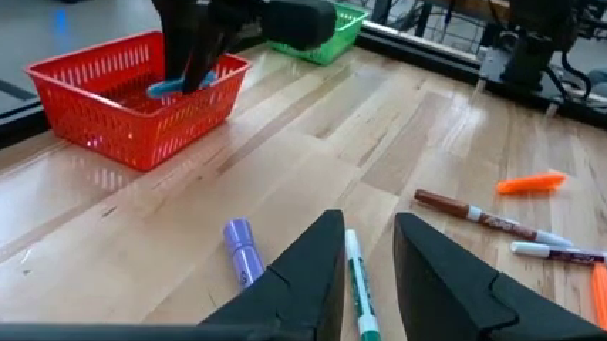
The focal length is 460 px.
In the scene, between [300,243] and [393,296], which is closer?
[300,243]

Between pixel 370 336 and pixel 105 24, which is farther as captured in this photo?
pixel 105 24

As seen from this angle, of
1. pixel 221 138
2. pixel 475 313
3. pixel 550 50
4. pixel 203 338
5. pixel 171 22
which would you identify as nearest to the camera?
pixel 203 338

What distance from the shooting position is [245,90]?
1.738 feet

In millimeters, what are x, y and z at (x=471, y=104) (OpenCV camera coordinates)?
(239, -94, 637)

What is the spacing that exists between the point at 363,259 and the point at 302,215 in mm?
59

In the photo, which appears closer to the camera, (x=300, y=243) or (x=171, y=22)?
(x=300, y=243)

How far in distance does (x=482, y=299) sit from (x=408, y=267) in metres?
0.026

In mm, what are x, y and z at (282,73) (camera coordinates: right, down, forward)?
(-27, -126, 597)

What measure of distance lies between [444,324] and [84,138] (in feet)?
1.154

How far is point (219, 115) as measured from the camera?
1.412ft

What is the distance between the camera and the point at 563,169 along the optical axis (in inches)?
20.31

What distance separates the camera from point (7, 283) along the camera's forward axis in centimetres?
25.7

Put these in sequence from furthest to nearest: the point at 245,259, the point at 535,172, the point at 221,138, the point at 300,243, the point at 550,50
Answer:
the point at 550,50 → the point at 535,172 → the point at 221,138 → the point at 245,259 → the point at 300,243

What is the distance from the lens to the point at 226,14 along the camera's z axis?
13.22 inches

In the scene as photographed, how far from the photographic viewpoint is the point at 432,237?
0.289 ft

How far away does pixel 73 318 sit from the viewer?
0.246m

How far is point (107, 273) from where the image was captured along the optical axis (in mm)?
273

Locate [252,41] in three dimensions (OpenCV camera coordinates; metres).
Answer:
(-0.072, -0.185, 0.663)

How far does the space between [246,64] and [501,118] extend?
37.7 centimetres

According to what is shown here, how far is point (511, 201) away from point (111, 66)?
1.280 ft

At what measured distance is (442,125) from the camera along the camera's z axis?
1.807 feet

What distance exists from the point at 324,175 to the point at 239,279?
0.481ft
